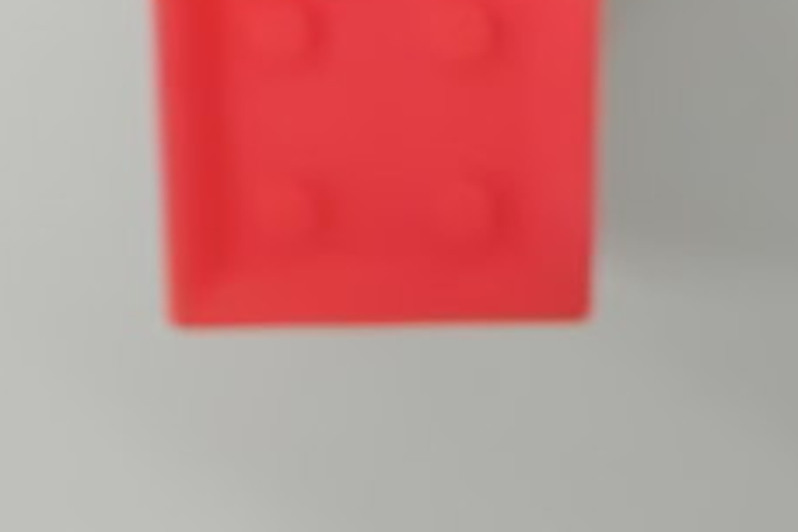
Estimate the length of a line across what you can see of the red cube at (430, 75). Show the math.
Real size ≈ 5.3 cm
Edges: (164, 79), (598, 73)
Apparent size = √((598 − 164)² + (79 − 73)²) = 434 px
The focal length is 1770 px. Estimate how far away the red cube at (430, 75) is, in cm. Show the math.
Distance from the camera = focal length × real size / apparent size = 1770 × 5.3 / 434 = 21.6 cm
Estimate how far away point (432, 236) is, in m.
0.219
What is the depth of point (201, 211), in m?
0.220
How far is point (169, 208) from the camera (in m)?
0.221
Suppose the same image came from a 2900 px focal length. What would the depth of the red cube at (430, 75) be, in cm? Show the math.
Distance from the camera = focal length × real size / apparent size = 2900 × 5.3 / 434 = 35.4 cm
